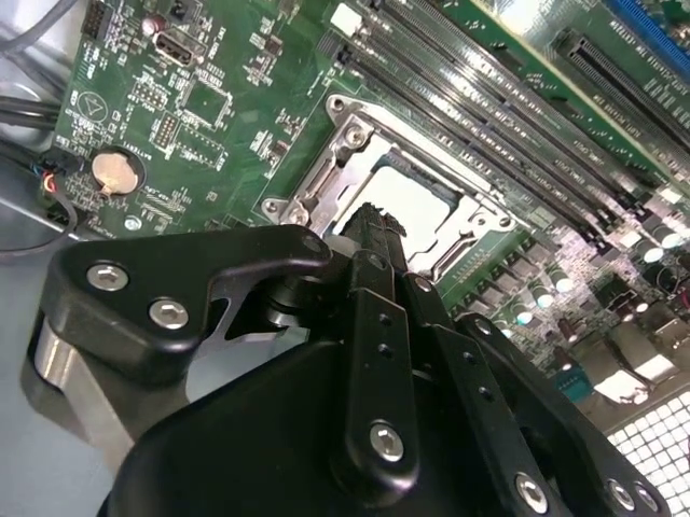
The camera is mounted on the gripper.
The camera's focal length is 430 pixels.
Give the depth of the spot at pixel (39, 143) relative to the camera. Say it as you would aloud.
twenty centimetres
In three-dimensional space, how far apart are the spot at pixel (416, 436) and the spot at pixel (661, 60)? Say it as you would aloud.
eighteen centimetres
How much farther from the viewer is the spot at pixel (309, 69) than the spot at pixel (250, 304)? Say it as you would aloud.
six centimetres
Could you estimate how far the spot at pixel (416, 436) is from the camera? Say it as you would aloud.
seven centimetres
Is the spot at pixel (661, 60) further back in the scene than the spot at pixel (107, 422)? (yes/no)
yes
